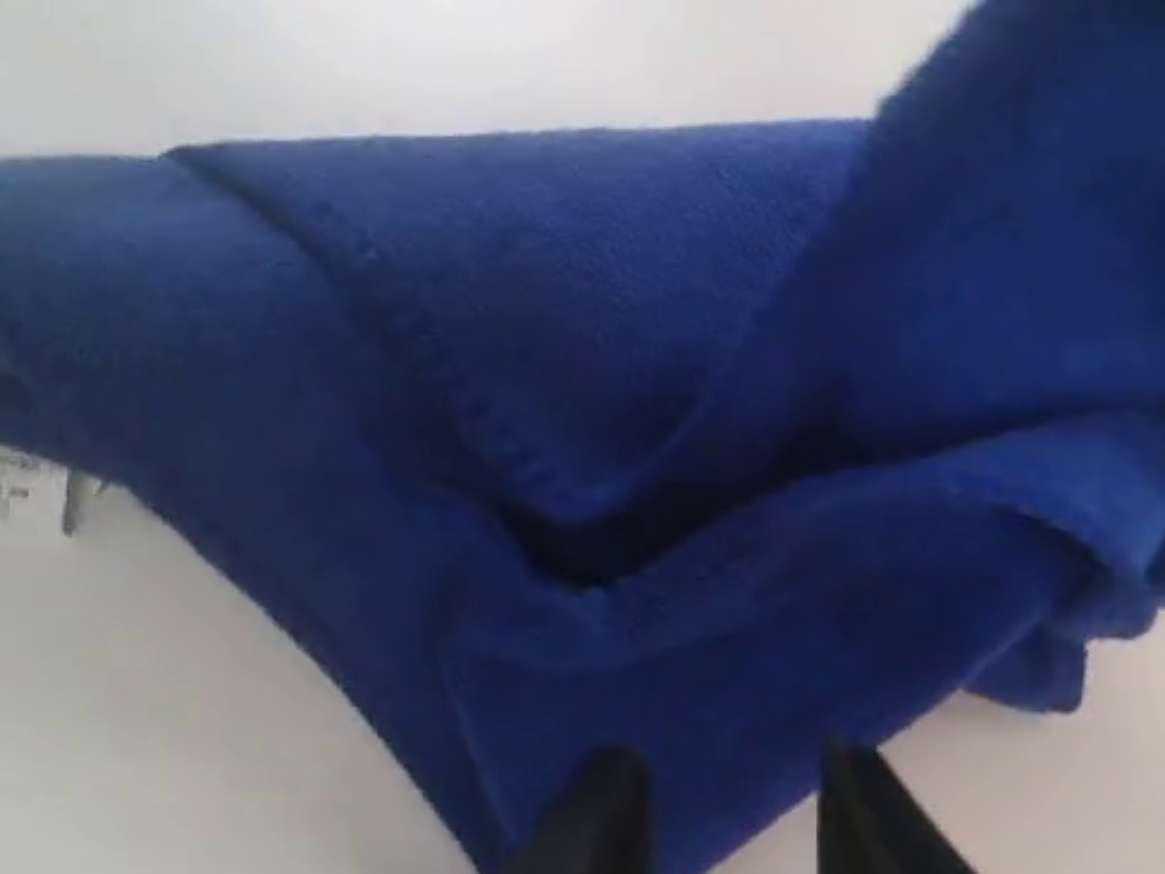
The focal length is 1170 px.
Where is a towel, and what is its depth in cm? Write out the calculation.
Pixel: (676, 431)
Edges: (677, 129), (785, 811)
Size in pixels = sqrt((785 - 677)^2 + (811 - 129)^2) = 690 px
Physical size: about 11.3 cm
Distance from the camera = focal length * physical size / size in pixels = 1170 * 11.3 / 690 = 19.2 cm
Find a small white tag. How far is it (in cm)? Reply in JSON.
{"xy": [17, 490], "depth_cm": 19.8}
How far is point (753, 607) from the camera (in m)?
0.184
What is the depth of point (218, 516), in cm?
17.9
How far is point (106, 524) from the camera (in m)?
0.202
